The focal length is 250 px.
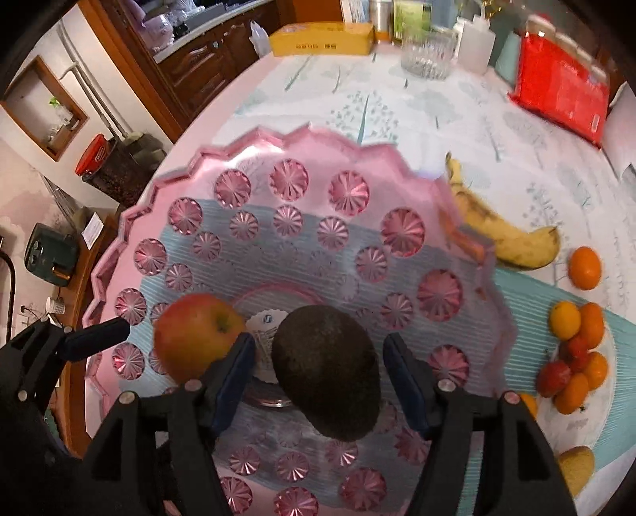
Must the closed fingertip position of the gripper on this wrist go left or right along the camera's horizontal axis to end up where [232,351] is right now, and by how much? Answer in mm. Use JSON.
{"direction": "left", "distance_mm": 39}

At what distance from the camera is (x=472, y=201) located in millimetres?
158

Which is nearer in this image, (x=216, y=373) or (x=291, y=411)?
(x=216, y=373)

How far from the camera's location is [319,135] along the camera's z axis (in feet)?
0.457

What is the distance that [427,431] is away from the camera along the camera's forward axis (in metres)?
0.063

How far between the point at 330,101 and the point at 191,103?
3.644ft

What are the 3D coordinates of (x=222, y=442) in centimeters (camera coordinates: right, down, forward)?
(-6.9, 12.1, 13.2)

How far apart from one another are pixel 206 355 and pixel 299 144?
14.2cm

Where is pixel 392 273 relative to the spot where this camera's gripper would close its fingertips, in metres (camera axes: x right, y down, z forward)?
(0.044, -0.036, 0.018)

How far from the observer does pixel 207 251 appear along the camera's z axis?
0.176 meters

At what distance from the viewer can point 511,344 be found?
88 millimetres

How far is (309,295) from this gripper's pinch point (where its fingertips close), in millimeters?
51

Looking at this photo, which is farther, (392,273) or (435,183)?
(392,273)

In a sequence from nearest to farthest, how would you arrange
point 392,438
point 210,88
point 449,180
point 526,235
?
point 392,438 < point 526,235 < point 449,180 < point 210,88

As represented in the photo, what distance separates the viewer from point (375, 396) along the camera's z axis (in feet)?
0.369

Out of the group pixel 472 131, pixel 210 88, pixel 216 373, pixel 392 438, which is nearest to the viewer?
pixel 216 373

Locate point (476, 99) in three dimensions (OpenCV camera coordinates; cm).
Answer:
(23.5, -26.1, 23.6)

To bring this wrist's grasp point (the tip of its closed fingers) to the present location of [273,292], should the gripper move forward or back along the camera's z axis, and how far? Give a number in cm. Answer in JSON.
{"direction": "forward", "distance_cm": 5.0}

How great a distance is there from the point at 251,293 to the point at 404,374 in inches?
5.08

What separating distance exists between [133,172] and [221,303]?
1192 millimetres

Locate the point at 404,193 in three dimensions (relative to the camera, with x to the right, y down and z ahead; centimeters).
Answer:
(5.0, -4.7, 13.0)

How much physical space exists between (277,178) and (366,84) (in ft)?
0.769

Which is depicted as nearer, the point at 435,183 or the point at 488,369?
the point at 488,369

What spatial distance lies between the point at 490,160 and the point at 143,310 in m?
0.368

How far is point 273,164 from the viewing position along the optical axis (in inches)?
6.16

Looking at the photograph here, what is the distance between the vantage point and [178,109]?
763 mm

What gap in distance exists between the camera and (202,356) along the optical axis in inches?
4.54
